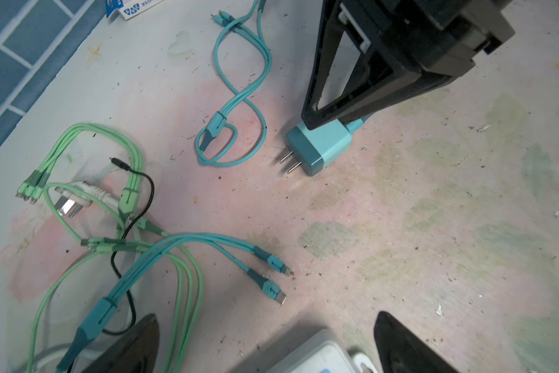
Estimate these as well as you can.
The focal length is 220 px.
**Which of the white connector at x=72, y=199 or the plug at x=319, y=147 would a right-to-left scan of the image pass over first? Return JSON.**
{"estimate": "the plug"}

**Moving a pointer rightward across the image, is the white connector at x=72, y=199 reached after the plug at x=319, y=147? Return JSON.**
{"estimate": "no"}

